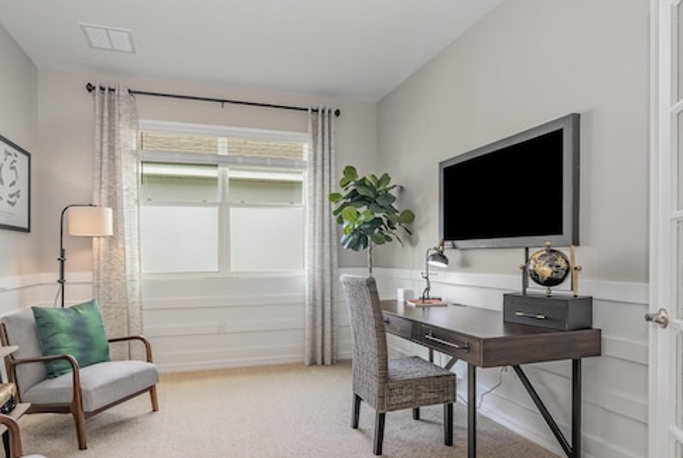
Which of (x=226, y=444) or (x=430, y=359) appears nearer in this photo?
(x=226, y=444)

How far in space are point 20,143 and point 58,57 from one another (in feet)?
2.64

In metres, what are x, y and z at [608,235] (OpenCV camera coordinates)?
(1.32, 0.04, 2.22)

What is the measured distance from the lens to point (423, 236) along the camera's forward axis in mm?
3783

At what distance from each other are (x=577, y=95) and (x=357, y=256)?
2.62 meters

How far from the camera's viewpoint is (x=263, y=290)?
423 centimetres

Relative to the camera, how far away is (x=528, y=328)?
2156 millimetres

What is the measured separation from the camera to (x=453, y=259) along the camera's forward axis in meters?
3.34

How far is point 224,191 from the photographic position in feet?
13.7

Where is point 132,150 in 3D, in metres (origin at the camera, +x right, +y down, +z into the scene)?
(-1.96, -0.73, 3.77)

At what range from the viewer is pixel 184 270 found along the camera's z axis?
3999mm

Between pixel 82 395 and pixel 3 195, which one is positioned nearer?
pixel 82 395

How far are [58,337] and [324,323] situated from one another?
2403mm

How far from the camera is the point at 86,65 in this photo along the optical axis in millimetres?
3565

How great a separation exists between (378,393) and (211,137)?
3009 millimetres

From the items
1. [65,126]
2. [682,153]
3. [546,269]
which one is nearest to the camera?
[682,153]

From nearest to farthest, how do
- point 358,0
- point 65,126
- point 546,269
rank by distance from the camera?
point 546,269, point 358,0, point 65,126

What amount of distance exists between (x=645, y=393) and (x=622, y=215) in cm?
83

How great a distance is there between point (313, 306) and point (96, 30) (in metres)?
2.98

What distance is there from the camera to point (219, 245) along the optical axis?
163 inches

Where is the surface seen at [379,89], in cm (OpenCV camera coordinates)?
(36, -140, 436)

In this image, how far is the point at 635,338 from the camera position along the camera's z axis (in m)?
2.06
